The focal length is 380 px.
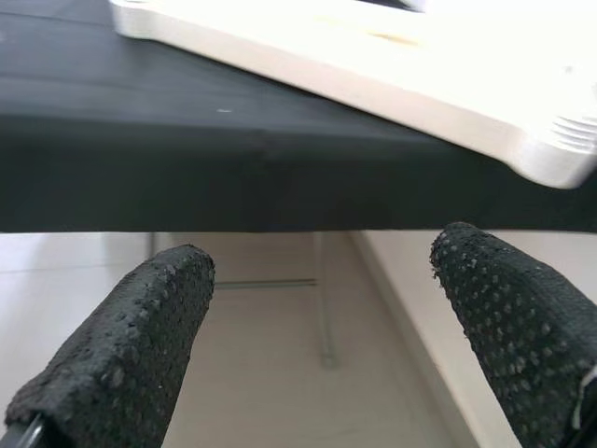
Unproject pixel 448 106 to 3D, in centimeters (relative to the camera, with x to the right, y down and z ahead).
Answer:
(12.5, -9.9, 32.4)

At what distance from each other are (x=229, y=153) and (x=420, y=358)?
30.95 inches

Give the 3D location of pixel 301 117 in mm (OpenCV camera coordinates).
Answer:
(0, -97, 349)

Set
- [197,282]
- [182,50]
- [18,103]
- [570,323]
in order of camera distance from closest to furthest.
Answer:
[570,323]
[197,282]
[18,103]
[182,50]

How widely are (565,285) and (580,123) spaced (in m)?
0.279

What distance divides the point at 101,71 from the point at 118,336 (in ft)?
1.207

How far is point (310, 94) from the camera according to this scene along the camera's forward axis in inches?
15.22

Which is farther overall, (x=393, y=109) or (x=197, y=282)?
(x=393, y=109)

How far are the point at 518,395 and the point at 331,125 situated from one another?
300 millimetres

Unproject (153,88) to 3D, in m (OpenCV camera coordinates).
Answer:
(-0.135, -0.123, 0.345)

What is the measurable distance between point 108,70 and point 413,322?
0.819 meters

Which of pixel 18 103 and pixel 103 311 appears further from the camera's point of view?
pixel 18 103

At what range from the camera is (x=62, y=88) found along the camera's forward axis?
313mm

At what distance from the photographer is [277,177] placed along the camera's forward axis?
326 millimetres

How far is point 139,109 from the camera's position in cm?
31.2

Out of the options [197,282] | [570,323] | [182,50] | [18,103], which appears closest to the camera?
[570,323]

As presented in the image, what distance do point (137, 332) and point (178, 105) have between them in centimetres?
30.2

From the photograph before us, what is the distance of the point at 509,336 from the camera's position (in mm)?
72

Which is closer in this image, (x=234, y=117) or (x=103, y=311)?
(x=103, y=311)

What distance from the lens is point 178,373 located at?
0.079 meters

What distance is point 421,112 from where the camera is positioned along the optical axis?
0.337 metres

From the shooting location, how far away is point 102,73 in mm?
349

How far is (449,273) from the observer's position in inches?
3.72
